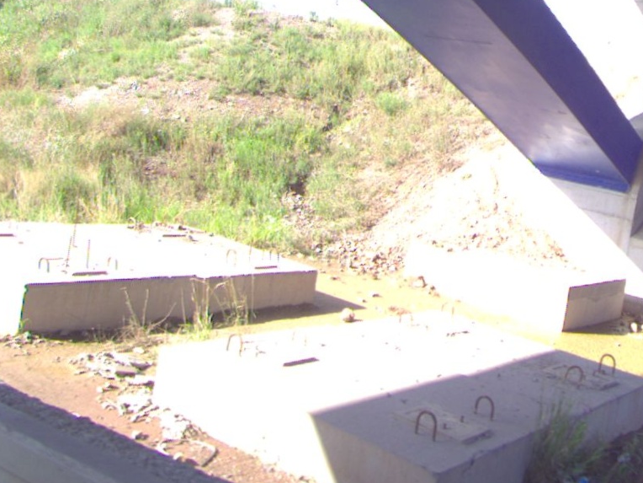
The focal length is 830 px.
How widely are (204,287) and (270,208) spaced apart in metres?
6.75

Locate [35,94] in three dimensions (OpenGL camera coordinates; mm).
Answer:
(-6383, 3293, -20819)

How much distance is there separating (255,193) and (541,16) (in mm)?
8185

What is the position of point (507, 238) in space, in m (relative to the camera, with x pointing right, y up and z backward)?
(3.31, 0.02, -14.63)

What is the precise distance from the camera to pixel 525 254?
46.1 ft

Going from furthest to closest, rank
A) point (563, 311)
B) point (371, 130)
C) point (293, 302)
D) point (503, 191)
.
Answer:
point (371, 130) > point (503, 191) > point (563, 311) > point (293, 302)

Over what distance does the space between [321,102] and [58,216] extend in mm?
8385

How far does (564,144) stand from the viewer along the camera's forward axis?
1342 cm

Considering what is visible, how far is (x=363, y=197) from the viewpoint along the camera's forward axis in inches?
670

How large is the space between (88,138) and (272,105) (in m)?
4.62

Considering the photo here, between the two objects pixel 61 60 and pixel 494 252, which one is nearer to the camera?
pixel 494 252

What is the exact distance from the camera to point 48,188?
14.5m

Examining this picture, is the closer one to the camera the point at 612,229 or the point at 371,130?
the point at 612,229

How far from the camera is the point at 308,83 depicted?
21.4 meters

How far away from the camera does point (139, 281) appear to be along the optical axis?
9.43 meters

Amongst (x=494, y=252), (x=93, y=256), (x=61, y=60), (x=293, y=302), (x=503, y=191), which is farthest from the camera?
(x=61, y=60)

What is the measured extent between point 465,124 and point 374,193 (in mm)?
3216

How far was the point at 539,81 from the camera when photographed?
11.2 metres

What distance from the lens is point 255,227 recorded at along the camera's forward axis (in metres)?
14.8

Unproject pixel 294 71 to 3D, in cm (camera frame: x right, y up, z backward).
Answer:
(-65, 423, -2183)

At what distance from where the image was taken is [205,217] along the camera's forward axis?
51.9ft

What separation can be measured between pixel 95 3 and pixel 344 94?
33.1ft
